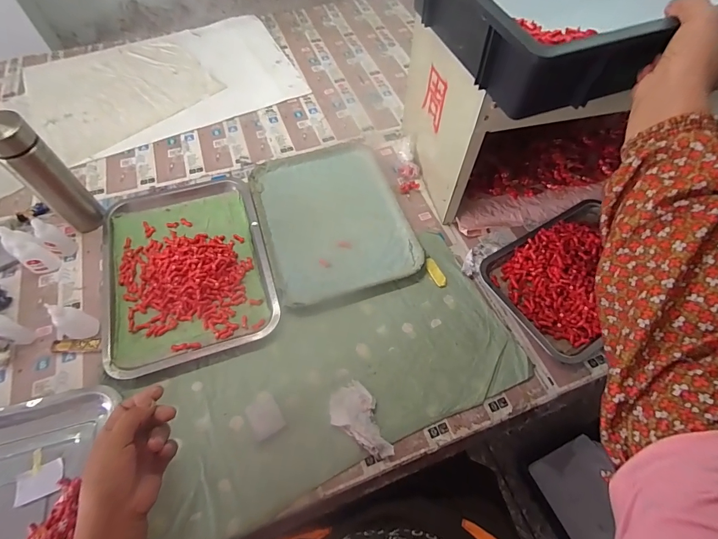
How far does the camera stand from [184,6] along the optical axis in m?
1.98

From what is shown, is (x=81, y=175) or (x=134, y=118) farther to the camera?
(x=134, y=118)

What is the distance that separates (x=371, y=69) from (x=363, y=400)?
84.1 cm

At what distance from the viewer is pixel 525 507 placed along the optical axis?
41.89 inches

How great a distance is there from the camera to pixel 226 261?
2.099ft

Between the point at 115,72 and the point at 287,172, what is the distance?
1.947 ft

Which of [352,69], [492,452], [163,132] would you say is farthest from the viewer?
[492,452]

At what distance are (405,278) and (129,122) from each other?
2.445 feet

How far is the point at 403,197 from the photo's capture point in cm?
74.1

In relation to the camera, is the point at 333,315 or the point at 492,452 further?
the point at 492,452

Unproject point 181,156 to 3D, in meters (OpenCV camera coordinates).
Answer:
(-0.386, -0.245, 0.797)

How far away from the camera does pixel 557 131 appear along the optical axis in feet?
2.55

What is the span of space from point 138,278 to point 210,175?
10.38 inches

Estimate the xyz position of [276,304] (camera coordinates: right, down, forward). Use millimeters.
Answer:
(-135, 58, 600)

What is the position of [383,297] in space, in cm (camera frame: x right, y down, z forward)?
(4.1, 4.7, 61.8)

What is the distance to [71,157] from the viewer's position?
0.78 m

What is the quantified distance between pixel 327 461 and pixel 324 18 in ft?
3.83

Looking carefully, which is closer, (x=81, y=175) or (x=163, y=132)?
(x=81, y=175)

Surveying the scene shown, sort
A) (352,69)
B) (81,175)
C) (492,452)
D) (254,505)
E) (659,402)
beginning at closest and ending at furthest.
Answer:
(659,402) < (254,505) < (81,175) < (352,69) < (492,452)

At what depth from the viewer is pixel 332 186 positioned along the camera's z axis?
0.75 metres

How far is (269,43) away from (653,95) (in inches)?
37.91

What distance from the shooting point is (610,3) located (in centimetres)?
57.4

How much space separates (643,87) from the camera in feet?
1.20
